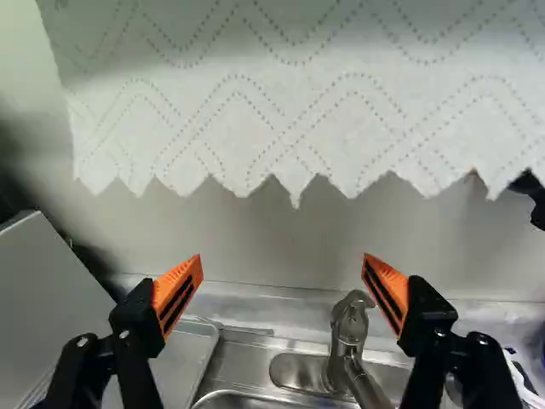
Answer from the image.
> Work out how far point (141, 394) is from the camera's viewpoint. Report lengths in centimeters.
8.0 centimeters
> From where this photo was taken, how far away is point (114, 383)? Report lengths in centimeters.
39.1 centimeters
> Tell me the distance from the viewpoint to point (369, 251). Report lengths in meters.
0.338 meters
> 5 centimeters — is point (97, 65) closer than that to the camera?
no
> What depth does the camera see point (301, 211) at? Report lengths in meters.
0.315 meters
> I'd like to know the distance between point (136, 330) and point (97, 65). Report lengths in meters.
0.125 meters
